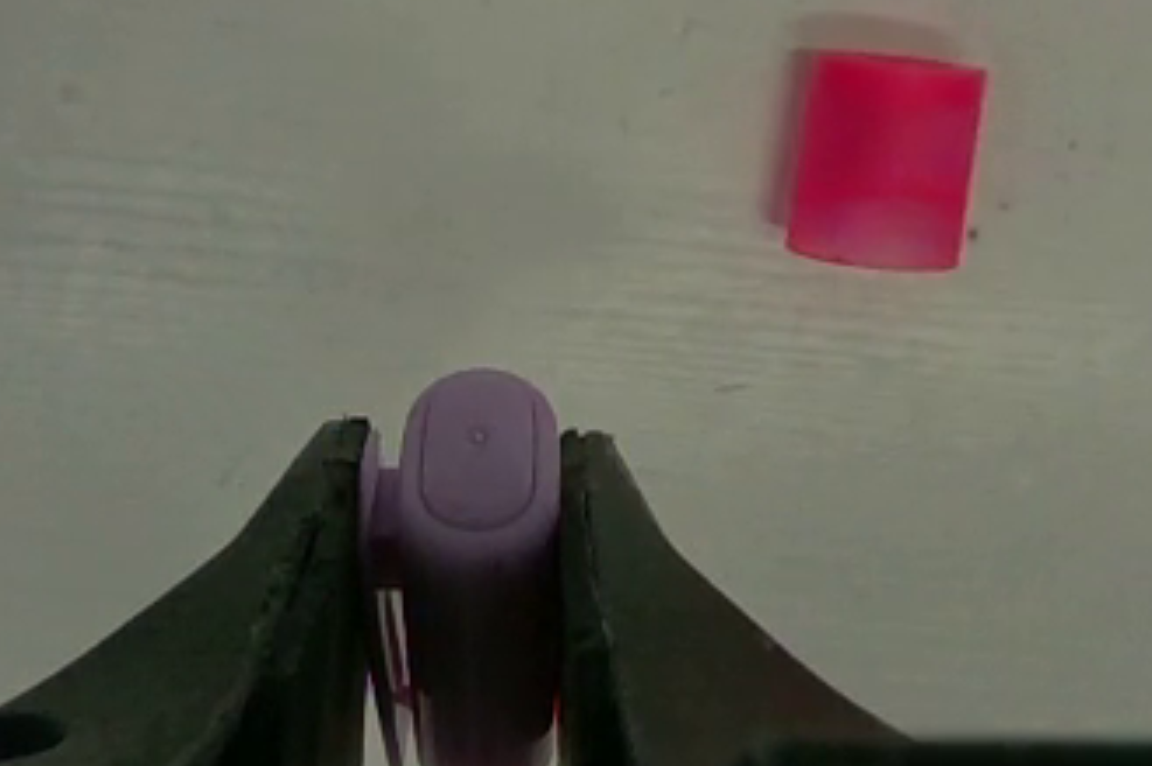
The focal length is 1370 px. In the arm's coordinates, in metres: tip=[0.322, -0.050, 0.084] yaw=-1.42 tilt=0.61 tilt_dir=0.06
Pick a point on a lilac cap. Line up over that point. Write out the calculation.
Lilac cap: pixel (463, 522)
Where the gripper would land: (492, 445)
Error right in the picture ≈ -0.003 m
Error up in the picture ≈ 0.008 m (as if seen from straight overhead; perspective puts the point's pixel below the landing spot)
Picture right, in the arm's axes = (cos(yaw), sin(yaw)) = (cos(-1.42), sin(-1.42)) = (0.150, -0.989)
Picture up, in the arm's axes = (-sin(yaw), cos(yaw)) = (0.989, 0.150)
Move = error right * picture right + error up * picture up = -0.003 * (0.150, -0.989) + 0.008 * (0.989, 0.150) = (0.007, 0.004) m
Target = tip + move = (0.322, -0.050) + (0.007, 0.004) = (0.329, -0.046) m
Distance to move = sqrt(0.007^2 + 0.004^2) = 0.008 m
Already lined up (within 0.02 m)? 0.008 < 0.02, so yes
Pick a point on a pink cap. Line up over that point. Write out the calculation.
Pink cap: pixel (891, 124)
Where the gripper would land: (492, 445)
Error right in the picture ≈ 0.060 m
Error up in the picture ≈ 0.026 m
Picture right, in the arm's axes = (cos(yaw), sin(yaw)) = (cos(-1.42), sin(-1.42)) = (0.150, -0.989)
Picture up, in the arm's axes = (-sin(yaw), cos(yaw)) = (0.989, 0.150)
Move = error right * picture right + error up * picture up = 0.060 * (0.150, -0.989) + 0.026 * (0.989, 0.150) = (0.035, -0.055) m
Target = tip + move = (0.322, -0.050) + (0.035, -0.055) = (0.357, -0.105) m
Distance to move = sqrt(0.035^2 + (-0.055)^2) = 0.065 m
Already lined up (within 0.02 m)? 0.065 >= 0.02, so no
